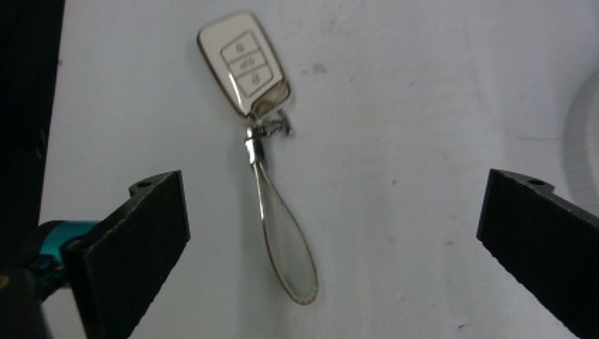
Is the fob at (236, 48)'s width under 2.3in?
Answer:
Yes
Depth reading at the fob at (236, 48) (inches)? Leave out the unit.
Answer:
7.6
